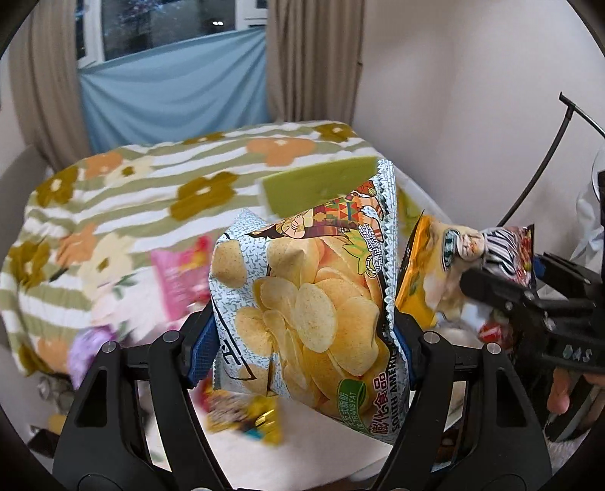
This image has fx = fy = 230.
Could you estimate how far the yellow packet @ <257, 419> is from the camera, in centimeters? Approximately 21.4 centimeters.
How far back from the lens is the potato chip bag @ <314, 302>, in centimeters? Approximately 8.0 centimeters.
The pink packet @ <178, 276> vs point <483, 278>, which is nearer the lens? The nearer one is point <483, 278>.
Ranking point <373, 337> and point <411, 172> by distance from the camera, which comes out farther? Point <411, 172> is farther.
Which sits further from the lens, point <117, 317> or point <267, 365>? Point <117, 317> is farther.
Please compute the straight-line distance between the yellow packet @ <257, 419> and the pink packet @ <178, 276>. (in centimeters) Best guess: 23.5 centimeters.
